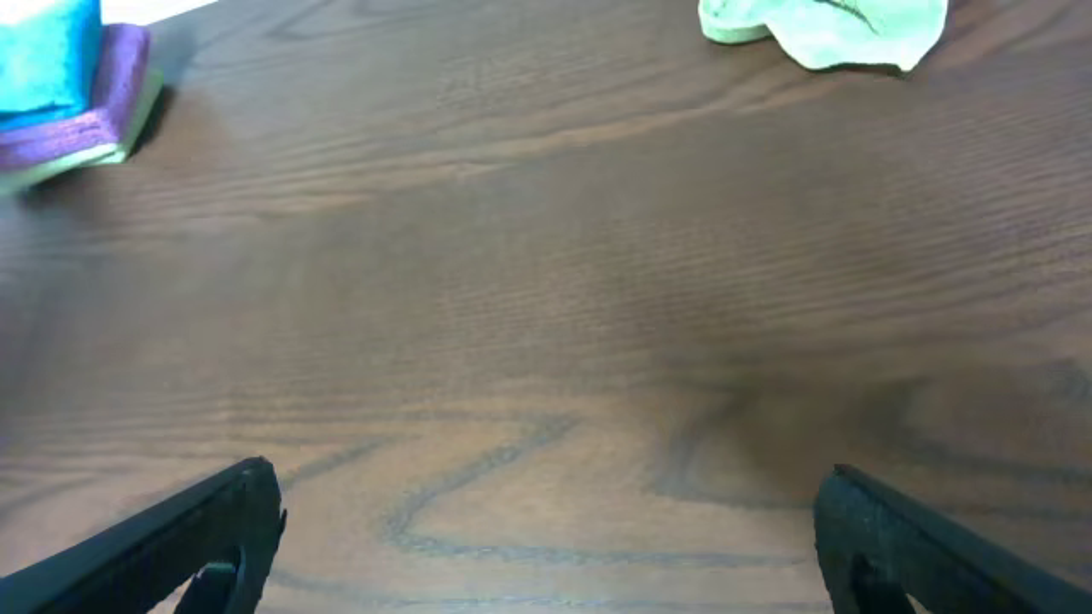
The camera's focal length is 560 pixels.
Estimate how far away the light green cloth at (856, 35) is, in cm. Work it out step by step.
Real size ≈ 13.1 cm
Opposite edges: (705, 35), (939, 35)
Apparent size = 939 - 705 = 234 px
Depth = focal length · real size / apparent size = 560 · 13.1 / 234 = 31.4 cm
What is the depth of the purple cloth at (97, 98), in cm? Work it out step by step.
Real size ≈ 15.0 cm
Opposite edges: (31, 166), (149, 47)
Apparent size = √((149 - 31)² + (166 - 47)²) = 168 px
Depth = focal length · real size / apparent size = 560 · 15.0 / 168 = 50.0 cm
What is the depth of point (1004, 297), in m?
0.250
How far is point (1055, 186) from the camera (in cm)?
26.8
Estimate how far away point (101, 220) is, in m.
0.469
